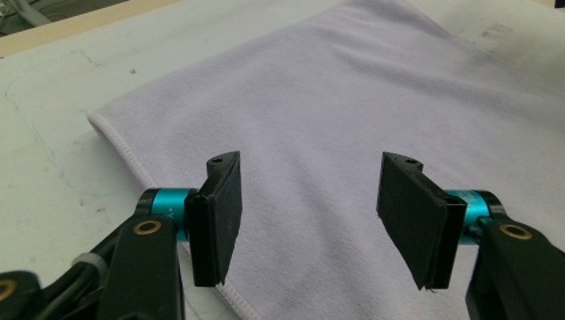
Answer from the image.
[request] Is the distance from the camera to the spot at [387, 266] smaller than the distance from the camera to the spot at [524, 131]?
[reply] yep
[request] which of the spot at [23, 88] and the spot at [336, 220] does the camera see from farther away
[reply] the spot at [23, 88]
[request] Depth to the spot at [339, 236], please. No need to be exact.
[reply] about 7 inches
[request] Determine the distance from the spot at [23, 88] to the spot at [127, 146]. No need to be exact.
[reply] about 5 inches
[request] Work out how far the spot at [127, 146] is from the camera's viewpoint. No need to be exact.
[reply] about 8 inches
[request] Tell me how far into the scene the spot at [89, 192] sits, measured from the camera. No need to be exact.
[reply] about 8 inches
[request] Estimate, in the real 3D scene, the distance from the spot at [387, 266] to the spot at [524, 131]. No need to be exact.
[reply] about 8 inches
